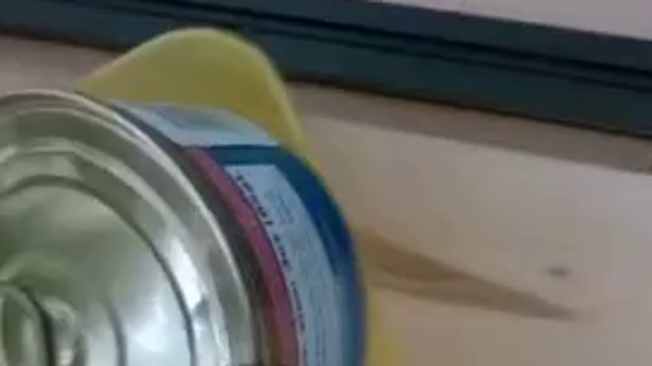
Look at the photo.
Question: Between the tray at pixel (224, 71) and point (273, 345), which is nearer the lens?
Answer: Point (273, 345) is closer to the camera.

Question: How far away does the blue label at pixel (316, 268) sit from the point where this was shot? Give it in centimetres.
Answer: Somewhere near 13.0 centimetres.

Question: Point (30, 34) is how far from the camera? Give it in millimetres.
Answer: About 220 millimetres from the camera.

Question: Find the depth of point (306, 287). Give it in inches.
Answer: Roughly 4.9 inches from the viewpoint.

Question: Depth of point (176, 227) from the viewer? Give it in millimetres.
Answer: 110 millimetres.

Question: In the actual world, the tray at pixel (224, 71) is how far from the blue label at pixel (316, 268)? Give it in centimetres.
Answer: Estimated: 6.0 centimetres.

